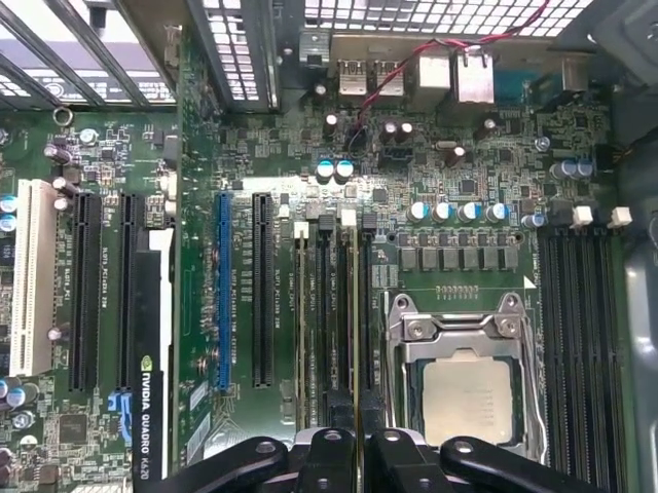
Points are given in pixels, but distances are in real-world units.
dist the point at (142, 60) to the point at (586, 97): 22.0 centimetres.
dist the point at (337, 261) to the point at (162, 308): 9.2 centimetres.
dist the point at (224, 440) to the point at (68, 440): 7.0 centimetres.
